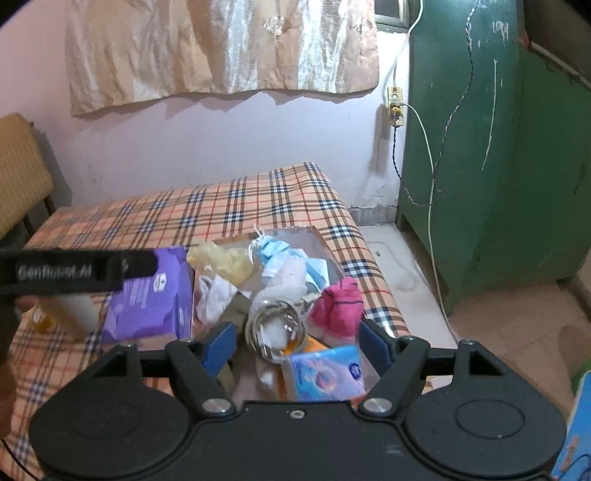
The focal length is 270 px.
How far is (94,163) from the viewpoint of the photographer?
955 millimetres

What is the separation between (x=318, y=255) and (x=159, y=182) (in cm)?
97.3

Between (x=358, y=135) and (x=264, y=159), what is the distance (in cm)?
39.8

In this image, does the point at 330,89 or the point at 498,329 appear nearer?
the point at 498,329

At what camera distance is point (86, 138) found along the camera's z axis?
0.876 m

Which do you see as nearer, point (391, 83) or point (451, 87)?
point (451, 87)

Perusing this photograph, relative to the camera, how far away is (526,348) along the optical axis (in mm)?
682

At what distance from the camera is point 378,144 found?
105.5cm

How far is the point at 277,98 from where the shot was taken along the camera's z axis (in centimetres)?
91.4

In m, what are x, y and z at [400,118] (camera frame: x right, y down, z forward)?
(0.384, -0.527, 0.879)

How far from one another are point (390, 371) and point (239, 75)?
1.047 meters

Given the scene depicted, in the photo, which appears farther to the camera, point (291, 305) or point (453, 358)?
point (291, 305)

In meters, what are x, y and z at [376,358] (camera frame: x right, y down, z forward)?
(0.033, 0.040, 0.106)

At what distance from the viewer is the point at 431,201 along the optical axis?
87.9 cm

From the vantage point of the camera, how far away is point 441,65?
2.039 ft

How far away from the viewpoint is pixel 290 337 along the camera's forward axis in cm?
26.9

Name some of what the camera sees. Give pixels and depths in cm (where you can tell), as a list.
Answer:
- pink cloth [338, 306]: 28.0 cm
- clear jar [277, 329]
- blue tissue pack [325, 374]: 22.7 cm

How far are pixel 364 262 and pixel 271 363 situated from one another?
22.9cm
